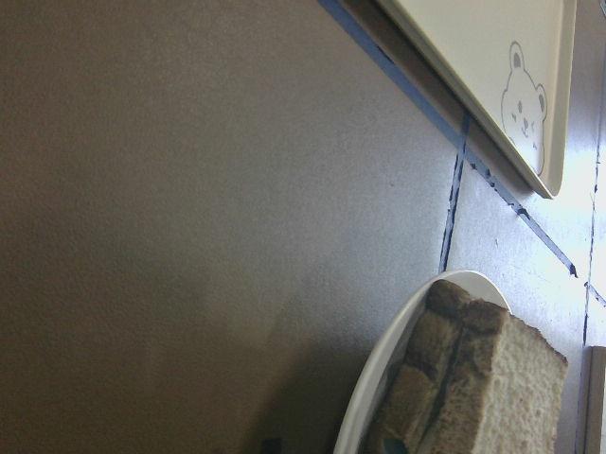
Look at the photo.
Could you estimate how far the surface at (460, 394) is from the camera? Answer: About 17.1 centimeters.
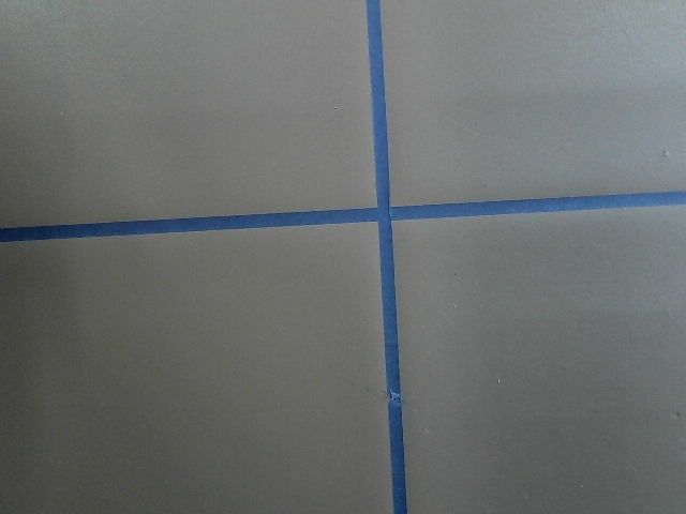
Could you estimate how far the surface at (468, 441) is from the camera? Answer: About 36.5 centimeters.
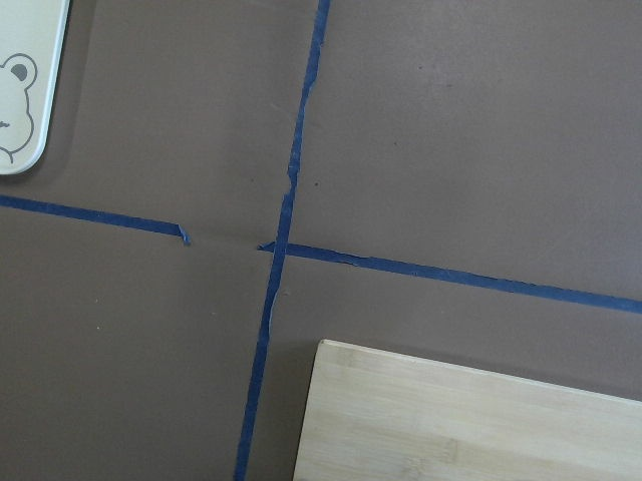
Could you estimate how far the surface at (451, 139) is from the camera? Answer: About 38.8 centimeters.
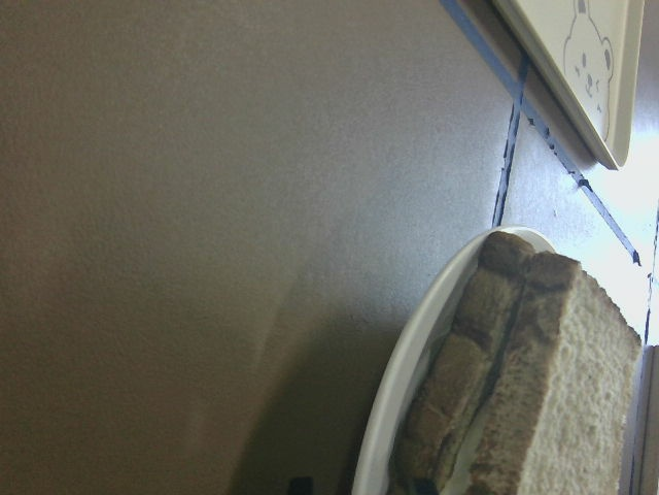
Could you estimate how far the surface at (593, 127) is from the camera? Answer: About 32.1 centimeters.
